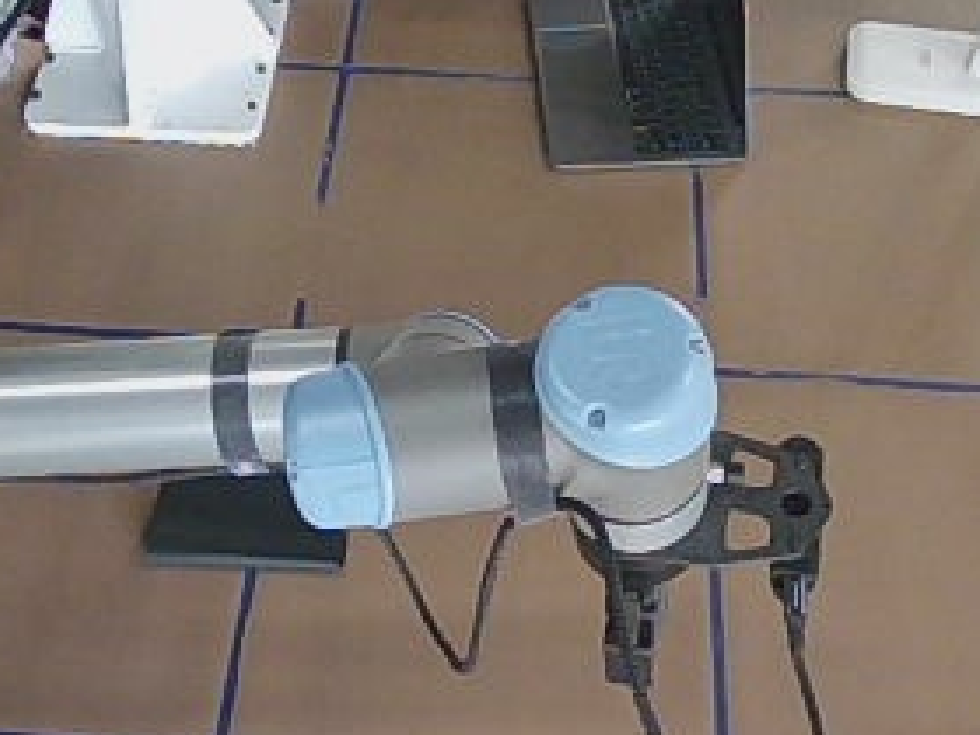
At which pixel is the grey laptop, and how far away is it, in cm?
(631, 75), 146.7 cm
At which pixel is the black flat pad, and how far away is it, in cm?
(243, 519), 114.3 cm
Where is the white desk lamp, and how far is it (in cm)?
(922, 68), 144.7 cm
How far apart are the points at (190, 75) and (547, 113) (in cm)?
39.9
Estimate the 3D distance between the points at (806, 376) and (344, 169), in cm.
53.1
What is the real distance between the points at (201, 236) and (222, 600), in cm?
42.1
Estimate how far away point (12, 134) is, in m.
1.42
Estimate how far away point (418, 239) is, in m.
1.33
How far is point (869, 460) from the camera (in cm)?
118.2
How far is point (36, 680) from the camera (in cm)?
105.9
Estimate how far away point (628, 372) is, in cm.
53.8
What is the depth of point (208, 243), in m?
1.33
